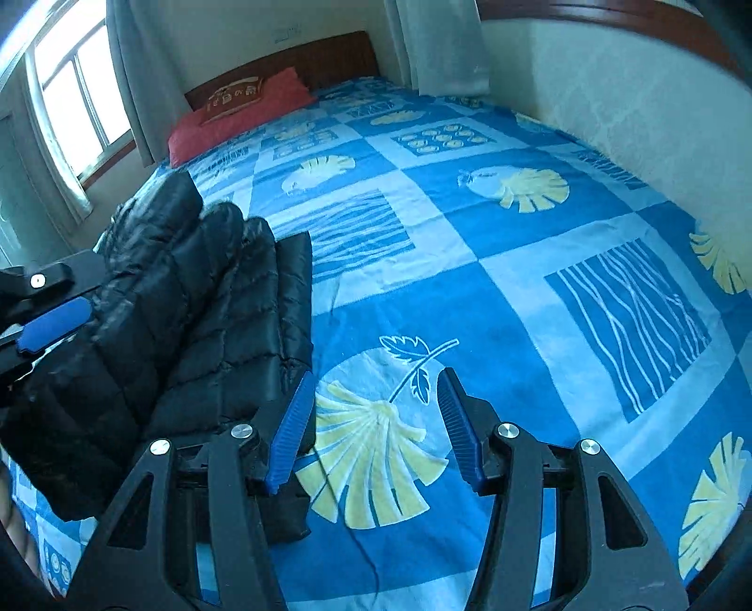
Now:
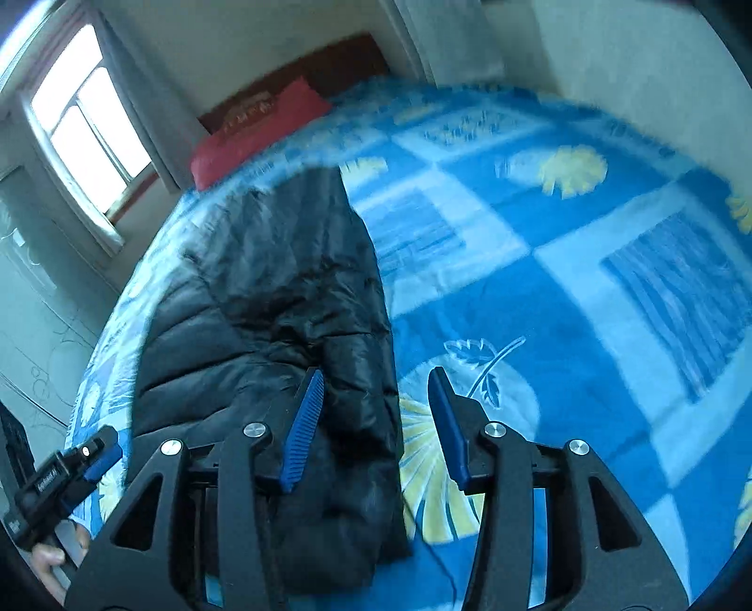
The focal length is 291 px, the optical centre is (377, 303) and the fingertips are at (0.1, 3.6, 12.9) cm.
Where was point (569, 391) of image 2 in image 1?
[500, 393]
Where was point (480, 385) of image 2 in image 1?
[410, 379]
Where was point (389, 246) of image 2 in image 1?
[342, 241]
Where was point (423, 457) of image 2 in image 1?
[350, 444]
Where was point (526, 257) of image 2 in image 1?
[472, 264]
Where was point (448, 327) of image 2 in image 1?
[386, 322]
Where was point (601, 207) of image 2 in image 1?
[556, 227]
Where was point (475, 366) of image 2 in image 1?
[407, 362]
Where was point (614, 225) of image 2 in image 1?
[567, 245]
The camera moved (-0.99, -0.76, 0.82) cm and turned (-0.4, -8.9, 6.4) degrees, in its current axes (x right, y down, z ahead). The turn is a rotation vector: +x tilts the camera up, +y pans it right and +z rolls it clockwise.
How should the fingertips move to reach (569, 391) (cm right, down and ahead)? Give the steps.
Same point in image 1: (500, 393)
Lens distortion: too large to triangulate
Estimated depth ≈ 14.3 cm
Right of the camera ≈ 11.7 cm
Down from the camera ≈ 5.3 cm
From the fingertips = (right, down, depth) - fingertips = (11.7, 5.3, 14.3) - (0.1, 3.6, 12.9) = (11.6, 1.7, 1.4) cm
Between the fingers? no
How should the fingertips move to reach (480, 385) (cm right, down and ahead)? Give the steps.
Same point in image 1: (410, 379)
Lens distortion: too large to triangulate
Estimated depth ≈ 17.3 cm
Right of the camera ≈ 6.6 cm
Down from the camera ≈ 5.2 cm
From the fingertips = (right, down, depth) - fingertips = (6.6, 5.2, 17.3) - (0.1, 3.6, 12.9) = (6.5, 1.6, 4.4) cm
Between the fingers? no
